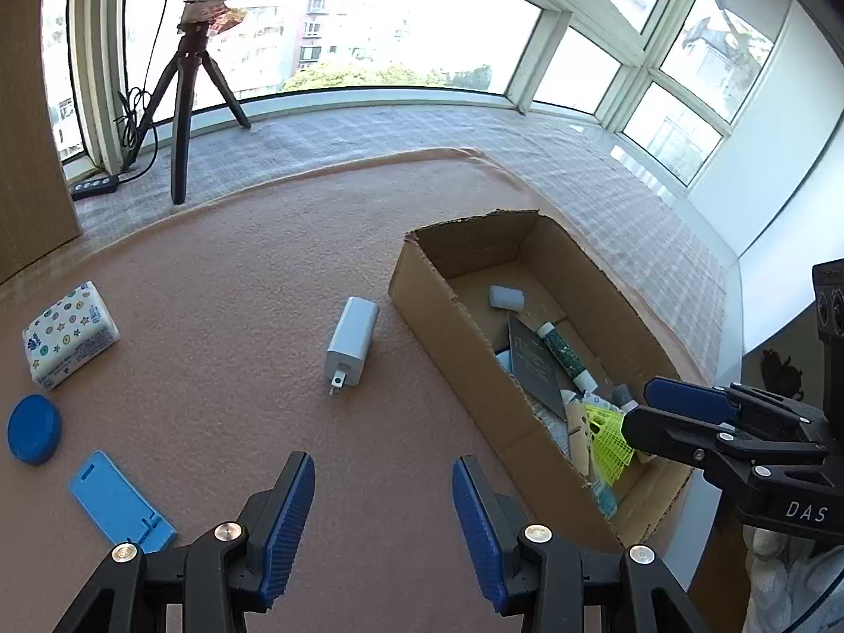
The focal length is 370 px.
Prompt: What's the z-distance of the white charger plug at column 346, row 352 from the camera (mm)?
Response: 217

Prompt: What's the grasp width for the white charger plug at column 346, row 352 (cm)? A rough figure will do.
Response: 2

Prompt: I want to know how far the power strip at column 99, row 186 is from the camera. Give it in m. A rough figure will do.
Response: 0.29

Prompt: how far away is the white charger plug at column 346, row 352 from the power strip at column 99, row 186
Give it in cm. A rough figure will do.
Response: 37

